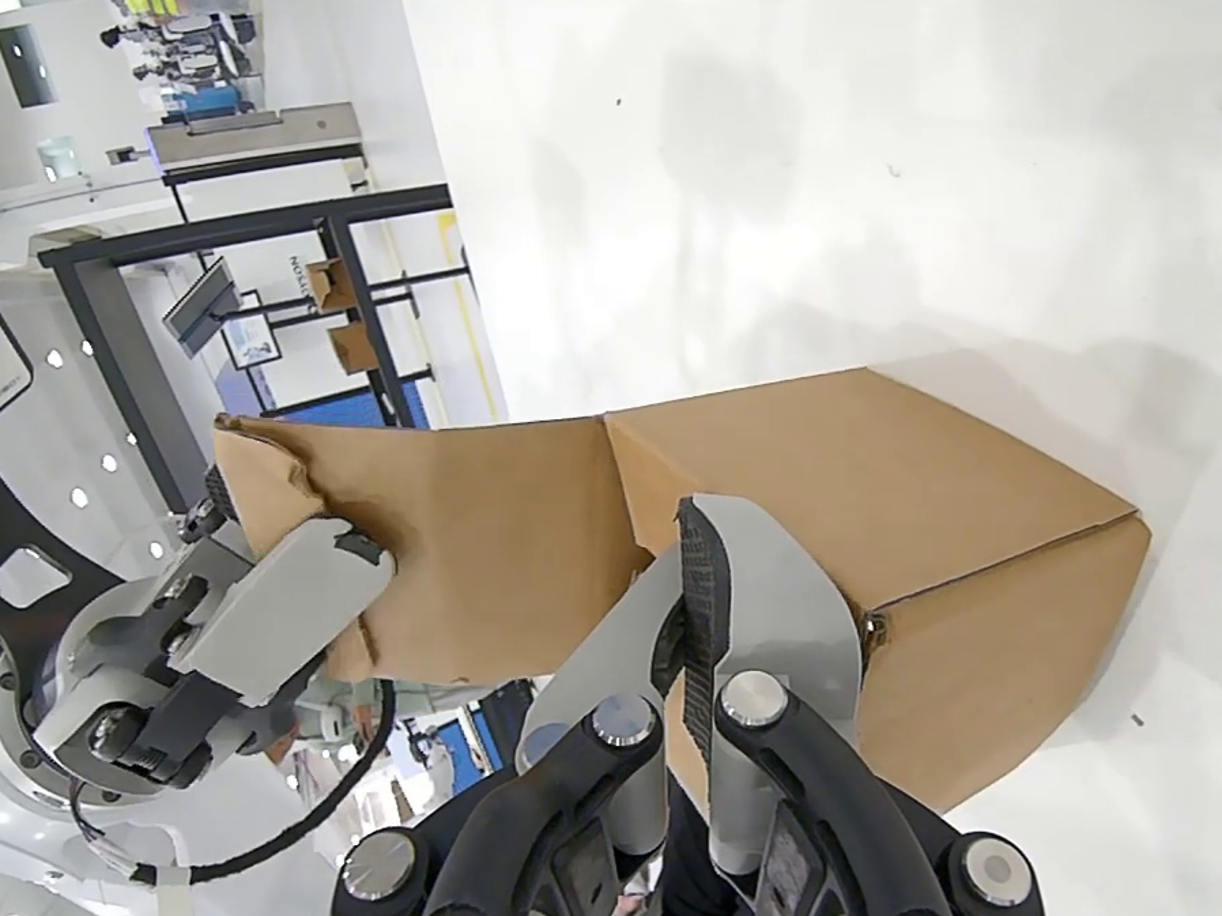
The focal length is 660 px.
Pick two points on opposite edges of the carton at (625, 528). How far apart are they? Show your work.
Real size ~ 19.0 cm
Endpoints: (216, 438), (1110, 635)
Apparent size = sqrt((1110 - 216)**2 + (635 - 438)**2) = 915 px
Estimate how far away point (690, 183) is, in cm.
21.8
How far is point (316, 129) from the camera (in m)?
3.191
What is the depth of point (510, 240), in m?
0.380
